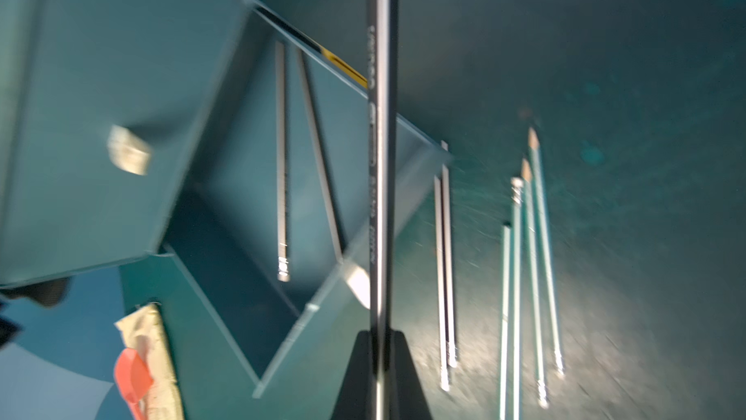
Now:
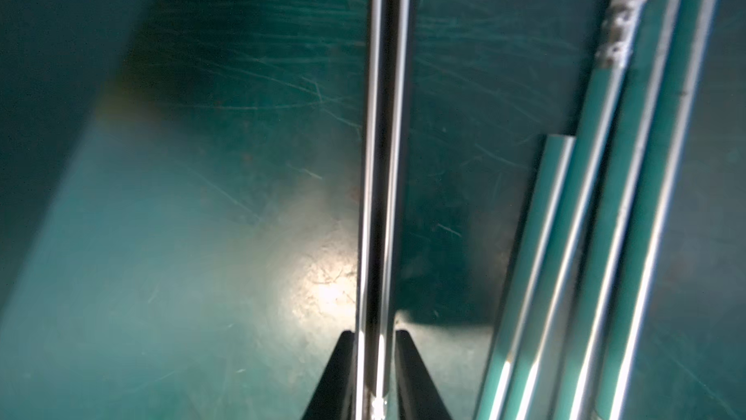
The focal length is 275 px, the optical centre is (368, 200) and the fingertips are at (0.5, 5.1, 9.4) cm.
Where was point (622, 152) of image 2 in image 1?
[527, 233]
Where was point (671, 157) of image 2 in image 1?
[544, 235]
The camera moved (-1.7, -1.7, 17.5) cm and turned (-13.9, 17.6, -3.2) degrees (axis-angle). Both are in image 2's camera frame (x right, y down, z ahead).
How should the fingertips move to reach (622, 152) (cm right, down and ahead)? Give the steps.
In image 1: (527, 233)
Lens distortion: small
Without the rotation = (527, 233) rotated by (13.9, -17.6, 3.2) degrees = (428, 171)
Disparity in x = 428 - 622 = -194 px
Pixels from centre = 428 - 368 = 60 px
Depth = (focal length · move right - pixels from centre · move ahead) / disparity = (275 · (-1.7) - 60 · 17.5) / (-194) = (-467.5 - 1050) / (-194) = -1517.5 / (-194) = 7.8 cm
Right of the camera = (x - centre x) · depth / focal length = (622 - 368) · 7.8 / 275 = 7.2 cm
Down from the camera = (y - centre y) · depth / focal length = (152 - 200) · 7.8 / 275 = -1.4 cm
From the fingertips = (right, down, depth) - fingertips = (7.2, -1.4, 7.8) - (0.5, 5.1, 9.4) = (6.7, -6.5, -1.6) cm
Between the fingers? no
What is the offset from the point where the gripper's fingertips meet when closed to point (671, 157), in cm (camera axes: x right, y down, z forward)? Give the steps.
In image 1: (544, 235)
Lens distortion: small
Without the rotation = (544, 235) rotated by (13.9, -17.6, 3.2) degrees = (441, 174)
Disparity in x = 441 - 671 = -230 px
Pixels from centre = 441 - 368 = 73 px
Depth = (focal length · move right - pixels from centre · move ahead) / disparity = (275 · (-1.7) - 73 · 17.5) / (-230) = (-467.5 - 1277.5) / (-230) = -1745 / (-230) = 7.6 cm
Right of the camera = (x - centre x) · depth / focal length = (671 - 368) · 7.6 / 275 = 8.4 cm
Down from the camera = (y - centre y) · depth / focal length = (157 - 200) · 7.6 / 275 = -1.2 cm
From the fingertips = (right, down, depth) - fingertips = (8.4, -1.2, 7.6) - (0.5, 5.1, 9.4) = (7.9, -6.3, -1.8) cm
Between the fingers? no
